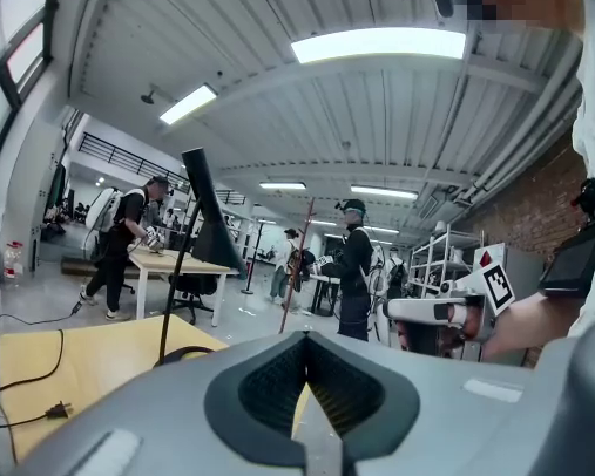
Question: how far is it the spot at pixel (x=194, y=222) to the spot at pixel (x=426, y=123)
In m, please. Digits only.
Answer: 2.52

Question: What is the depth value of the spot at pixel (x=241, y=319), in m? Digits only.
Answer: 2.31

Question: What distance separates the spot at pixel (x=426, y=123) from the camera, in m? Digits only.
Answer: 1.61

